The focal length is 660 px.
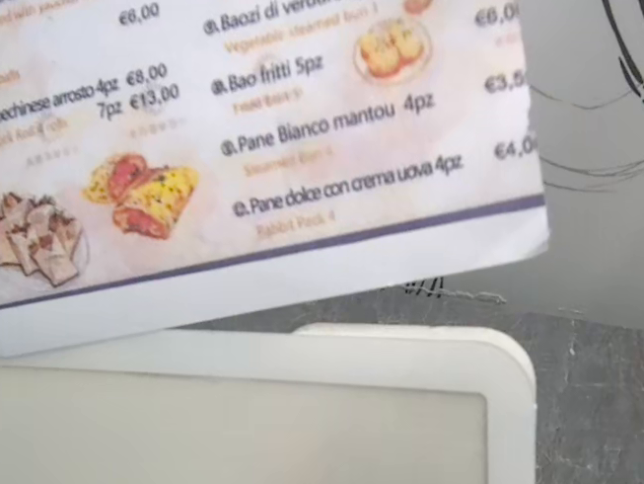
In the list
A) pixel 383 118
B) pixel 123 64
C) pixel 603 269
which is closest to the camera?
pixel 383 118

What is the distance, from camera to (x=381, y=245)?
0.129 metres

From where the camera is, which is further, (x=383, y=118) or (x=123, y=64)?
(x=123, y=64)

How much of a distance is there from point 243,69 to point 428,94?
3.9cm

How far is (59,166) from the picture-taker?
161 mm

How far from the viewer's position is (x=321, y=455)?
0.484 ft

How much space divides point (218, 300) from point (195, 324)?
1.7 centimetres

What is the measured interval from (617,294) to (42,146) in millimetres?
485

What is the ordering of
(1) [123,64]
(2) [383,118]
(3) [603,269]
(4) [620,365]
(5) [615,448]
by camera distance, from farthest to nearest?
(3) [603,269] > (4) [620,365] > (5) [615,448] > (1) [123,64] > (2) [383,118]

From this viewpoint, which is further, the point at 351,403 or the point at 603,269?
the point at 603,269

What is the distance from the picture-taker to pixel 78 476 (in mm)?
174

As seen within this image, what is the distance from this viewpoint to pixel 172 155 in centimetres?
14.8

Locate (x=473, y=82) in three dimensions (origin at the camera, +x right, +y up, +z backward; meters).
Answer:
(0.030, 0.028, -0.130)

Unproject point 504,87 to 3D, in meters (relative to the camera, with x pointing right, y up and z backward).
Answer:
(0.035, 0.027, -0.128)

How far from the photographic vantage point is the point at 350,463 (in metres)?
0.145

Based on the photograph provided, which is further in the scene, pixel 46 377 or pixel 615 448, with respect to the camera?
pixel 615 448

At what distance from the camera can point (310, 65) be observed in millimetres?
141

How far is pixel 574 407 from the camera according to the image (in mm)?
416

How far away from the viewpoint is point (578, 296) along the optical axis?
551mm

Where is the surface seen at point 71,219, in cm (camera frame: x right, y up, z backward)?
(-5.2, 0.3, -15.8)

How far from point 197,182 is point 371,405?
0.056 m

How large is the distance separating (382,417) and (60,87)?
9.7cm

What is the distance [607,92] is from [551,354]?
0.186 m
